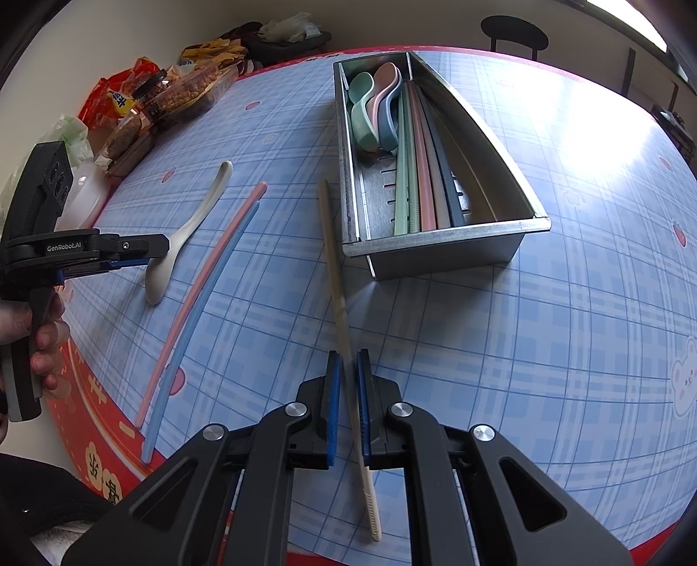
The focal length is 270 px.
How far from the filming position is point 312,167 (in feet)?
0.673

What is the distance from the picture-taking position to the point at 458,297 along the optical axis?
0.133 metres

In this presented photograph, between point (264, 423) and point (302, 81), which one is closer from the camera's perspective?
point (264, 423)

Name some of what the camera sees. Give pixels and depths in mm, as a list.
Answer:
- beige spoon (183, 235): 200 mm
- tray (436, 257): 126 mm
- beige chopstick (336, 270): 156 mm

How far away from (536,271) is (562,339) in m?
0.042

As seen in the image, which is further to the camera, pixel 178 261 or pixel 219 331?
pixel 178 261

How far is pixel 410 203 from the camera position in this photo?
0.526 ft

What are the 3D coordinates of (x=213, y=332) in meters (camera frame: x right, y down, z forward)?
(-0.089, 0.028, 0.160)

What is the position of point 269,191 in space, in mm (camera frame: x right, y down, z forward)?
(-64, -82, 205)

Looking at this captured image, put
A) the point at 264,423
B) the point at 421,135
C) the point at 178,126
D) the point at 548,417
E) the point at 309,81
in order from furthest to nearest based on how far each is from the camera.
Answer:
the point at 178,126, the point at 309,81, the point at 421,135, the point at 548,417, the point at 264,423

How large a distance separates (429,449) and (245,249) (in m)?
0.171

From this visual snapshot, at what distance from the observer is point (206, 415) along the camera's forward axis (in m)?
0.137

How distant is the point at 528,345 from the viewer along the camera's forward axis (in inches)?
4.43

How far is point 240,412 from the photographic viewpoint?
134mm

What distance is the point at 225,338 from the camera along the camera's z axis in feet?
0.513

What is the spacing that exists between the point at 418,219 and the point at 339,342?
86mm

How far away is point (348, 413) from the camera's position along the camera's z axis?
122 millimetres

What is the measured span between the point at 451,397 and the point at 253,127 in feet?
1.125
